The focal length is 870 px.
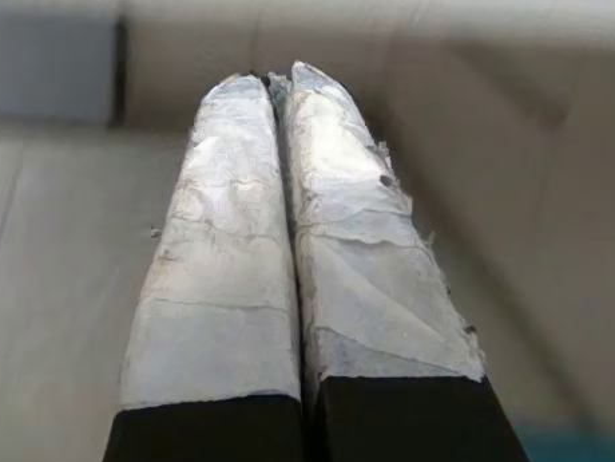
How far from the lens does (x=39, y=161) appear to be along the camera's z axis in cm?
204.6

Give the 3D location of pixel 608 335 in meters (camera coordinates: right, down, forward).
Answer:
(0.417, 0.143, 1.300)

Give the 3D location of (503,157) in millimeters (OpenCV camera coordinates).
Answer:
(348, -138, 1625)

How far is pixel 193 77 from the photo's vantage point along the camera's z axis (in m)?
2.26

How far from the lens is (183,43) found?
2.23 metres

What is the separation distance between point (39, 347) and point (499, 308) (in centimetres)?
82.1

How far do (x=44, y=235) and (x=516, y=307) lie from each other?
3.087ft

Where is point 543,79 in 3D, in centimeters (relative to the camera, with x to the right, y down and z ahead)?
(38.7, -25.6, 148.8)

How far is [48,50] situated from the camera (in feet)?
6.84

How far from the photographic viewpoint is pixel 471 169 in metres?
1.76

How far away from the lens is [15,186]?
6.322 ft

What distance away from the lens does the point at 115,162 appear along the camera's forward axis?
2.09m

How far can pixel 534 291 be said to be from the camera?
1512 mm

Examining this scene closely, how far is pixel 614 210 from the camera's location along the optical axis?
1.29 m
